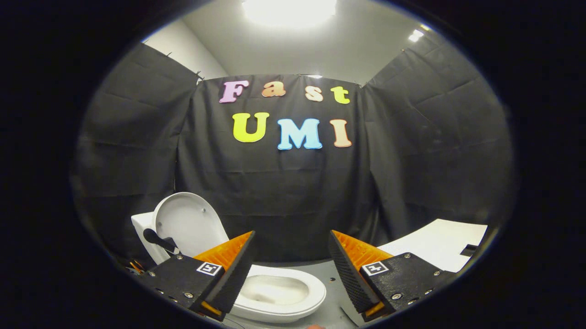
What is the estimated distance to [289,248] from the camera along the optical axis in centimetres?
111.6

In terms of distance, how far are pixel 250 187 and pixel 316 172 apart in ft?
1.777

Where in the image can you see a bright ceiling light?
(289, 10)

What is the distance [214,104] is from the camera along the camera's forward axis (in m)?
1.144

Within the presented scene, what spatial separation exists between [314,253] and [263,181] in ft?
2.836

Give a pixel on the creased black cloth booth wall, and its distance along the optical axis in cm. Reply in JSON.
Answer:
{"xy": [293, 192], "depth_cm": 117.0}

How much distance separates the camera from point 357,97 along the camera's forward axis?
4.459 feet

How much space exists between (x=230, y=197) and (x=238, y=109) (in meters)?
0.887

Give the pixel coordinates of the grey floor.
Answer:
(327, 310)

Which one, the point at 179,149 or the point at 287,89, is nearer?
the point at 179,149

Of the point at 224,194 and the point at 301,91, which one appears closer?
the point at 224,194

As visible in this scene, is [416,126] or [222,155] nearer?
[416,126]

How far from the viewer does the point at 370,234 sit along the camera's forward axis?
3.554ft

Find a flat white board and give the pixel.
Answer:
(435, 249)

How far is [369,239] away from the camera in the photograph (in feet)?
3.555

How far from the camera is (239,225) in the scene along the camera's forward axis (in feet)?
3.547

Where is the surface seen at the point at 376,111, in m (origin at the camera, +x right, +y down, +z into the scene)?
(0.718, -0.626, 1.141)

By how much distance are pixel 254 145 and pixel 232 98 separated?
2.085 ft

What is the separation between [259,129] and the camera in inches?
47.20

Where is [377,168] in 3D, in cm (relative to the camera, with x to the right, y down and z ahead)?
(64.1, -2.1, 110.4)

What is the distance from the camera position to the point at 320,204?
118.8 centimetres
